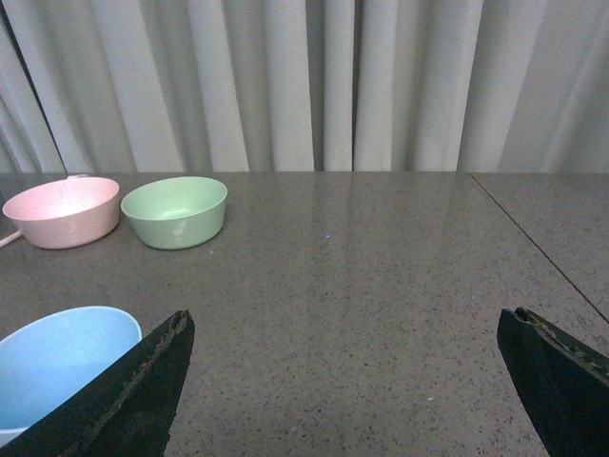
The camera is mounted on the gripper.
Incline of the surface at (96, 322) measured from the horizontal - 78 deg
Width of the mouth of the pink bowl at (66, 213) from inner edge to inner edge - 0.110 m
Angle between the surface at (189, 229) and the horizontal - 74 deg
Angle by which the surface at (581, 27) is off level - 86 deg
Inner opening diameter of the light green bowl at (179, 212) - 0.114 m
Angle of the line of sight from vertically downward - 61 deg
